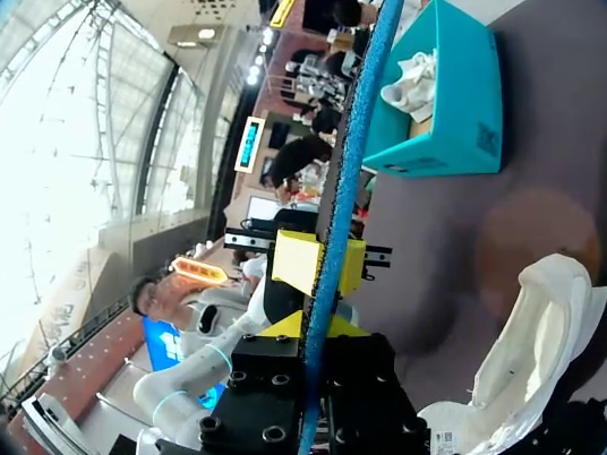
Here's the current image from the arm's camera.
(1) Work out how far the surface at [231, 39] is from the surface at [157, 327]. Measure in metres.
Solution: 6.98m
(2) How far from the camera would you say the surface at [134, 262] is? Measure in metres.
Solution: 4.87m
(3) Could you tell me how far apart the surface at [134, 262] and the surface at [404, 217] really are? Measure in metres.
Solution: 6.32m
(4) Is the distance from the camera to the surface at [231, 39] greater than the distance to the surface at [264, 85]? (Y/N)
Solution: N
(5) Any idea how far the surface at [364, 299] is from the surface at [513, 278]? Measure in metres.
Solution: 0.54m
